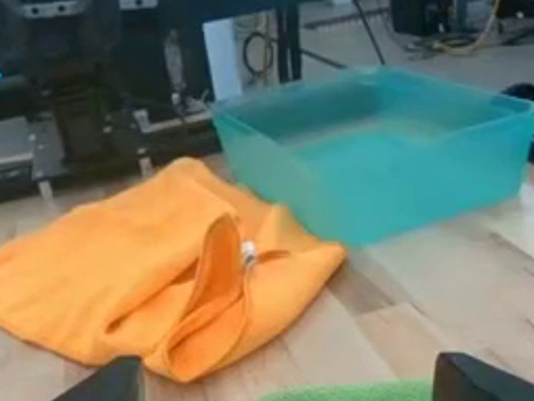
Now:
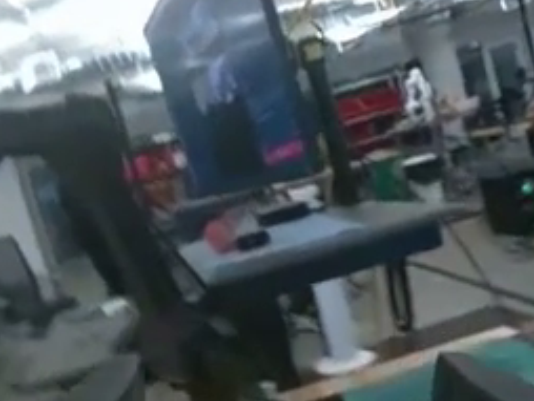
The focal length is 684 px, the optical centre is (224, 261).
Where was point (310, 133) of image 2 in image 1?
out of view
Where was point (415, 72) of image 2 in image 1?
out of view
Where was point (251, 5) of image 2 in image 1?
out of view
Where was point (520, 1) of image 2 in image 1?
out of view
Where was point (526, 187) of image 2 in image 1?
out of view
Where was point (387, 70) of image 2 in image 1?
out of view
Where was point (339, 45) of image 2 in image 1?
out of view
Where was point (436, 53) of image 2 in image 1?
out of view
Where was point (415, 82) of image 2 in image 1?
out of view
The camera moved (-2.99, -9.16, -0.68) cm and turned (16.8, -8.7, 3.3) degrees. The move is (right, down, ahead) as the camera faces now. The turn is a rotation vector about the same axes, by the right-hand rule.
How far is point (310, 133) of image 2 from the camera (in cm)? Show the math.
In image 1: out of view, so can't triangulate
Depth ~ 100.6 cm
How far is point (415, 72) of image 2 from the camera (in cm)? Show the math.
In image 1: out of view, so can't triangulate
Depth ~ 485.0 cm
